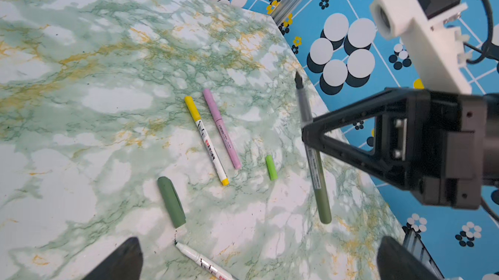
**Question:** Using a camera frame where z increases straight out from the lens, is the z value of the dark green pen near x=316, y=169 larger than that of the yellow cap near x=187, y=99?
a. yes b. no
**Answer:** b. no

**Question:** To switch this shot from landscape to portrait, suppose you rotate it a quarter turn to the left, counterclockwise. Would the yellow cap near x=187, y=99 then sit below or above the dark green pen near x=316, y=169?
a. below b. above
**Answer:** a. below

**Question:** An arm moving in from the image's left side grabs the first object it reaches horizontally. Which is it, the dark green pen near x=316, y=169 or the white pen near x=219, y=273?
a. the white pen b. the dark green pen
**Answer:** a. the white pen

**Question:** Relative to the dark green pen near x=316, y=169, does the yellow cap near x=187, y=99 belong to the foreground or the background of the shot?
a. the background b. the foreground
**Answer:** a. the background

